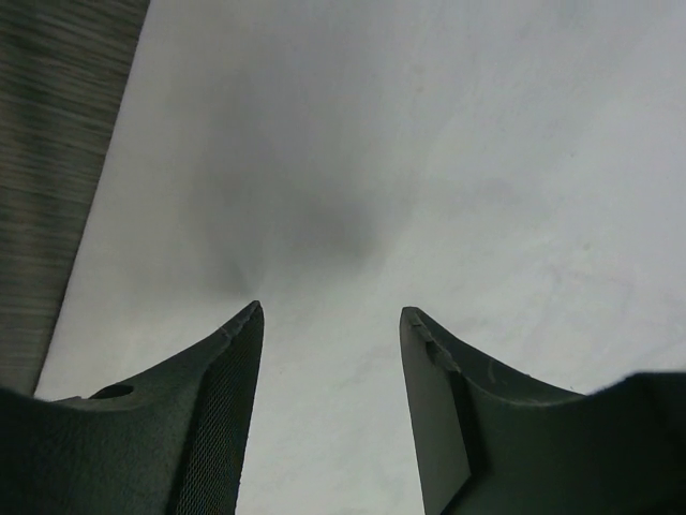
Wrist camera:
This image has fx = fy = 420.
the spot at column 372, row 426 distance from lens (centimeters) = 23.7
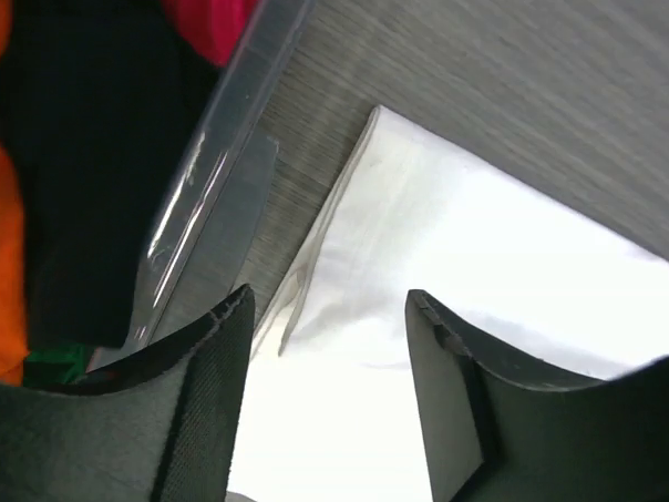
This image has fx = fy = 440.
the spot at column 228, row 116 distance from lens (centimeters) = 12.1
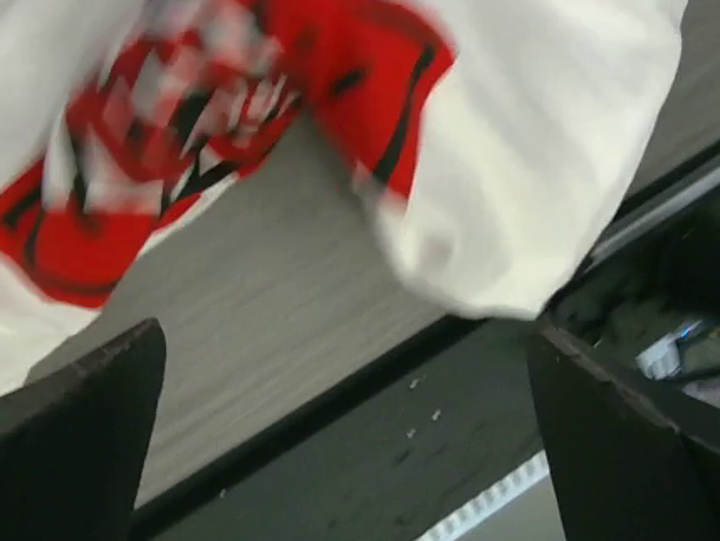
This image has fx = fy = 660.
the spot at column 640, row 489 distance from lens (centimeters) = 9.4
